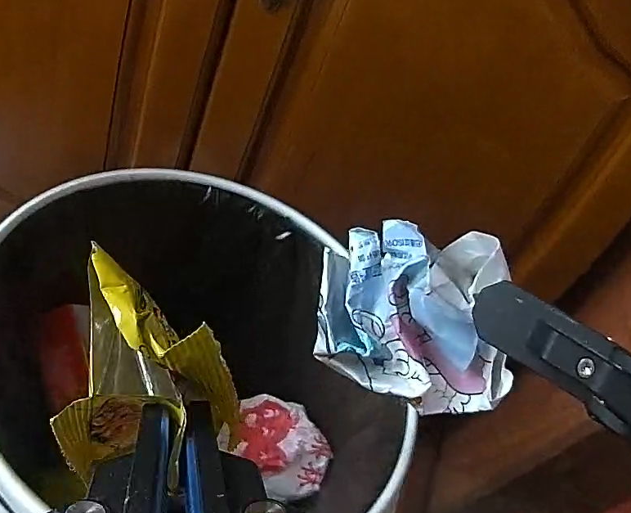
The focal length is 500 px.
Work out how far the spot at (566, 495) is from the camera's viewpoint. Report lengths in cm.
46.7 centimetres.
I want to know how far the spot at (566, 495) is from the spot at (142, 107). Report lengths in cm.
62.8 centimetres.
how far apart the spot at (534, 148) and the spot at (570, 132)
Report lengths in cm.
4.2 centimetres.
